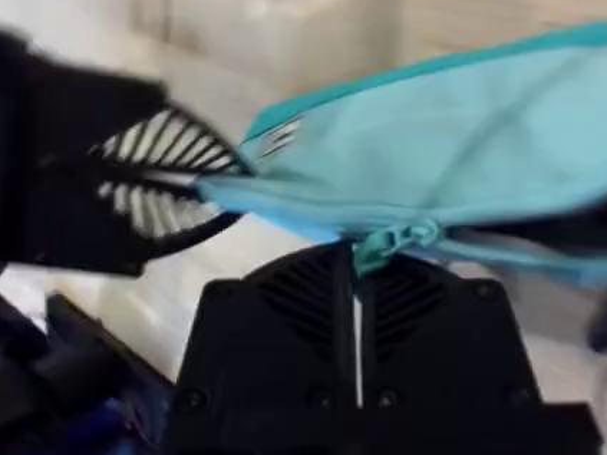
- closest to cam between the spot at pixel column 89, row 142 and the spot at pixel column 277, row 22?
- It's the spot at pixel column 89, row 142.
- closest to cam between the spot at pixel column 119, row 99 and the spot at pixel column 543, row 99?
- It's the spot at pixel column 543, row 99.
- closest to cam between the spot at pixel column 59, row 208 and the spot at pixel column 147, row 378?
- It's the spot at pixel column 59, row 208.
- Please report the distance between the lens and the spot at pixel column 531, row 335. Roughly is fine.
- 26 centimetres from the camera.
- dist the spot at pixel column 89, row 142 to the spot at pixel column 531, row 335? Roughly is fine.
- Somewhere around 23 centimetres.
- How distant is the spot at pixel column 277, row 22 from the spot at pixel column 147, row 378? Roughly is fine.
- 34 centimetres or so.
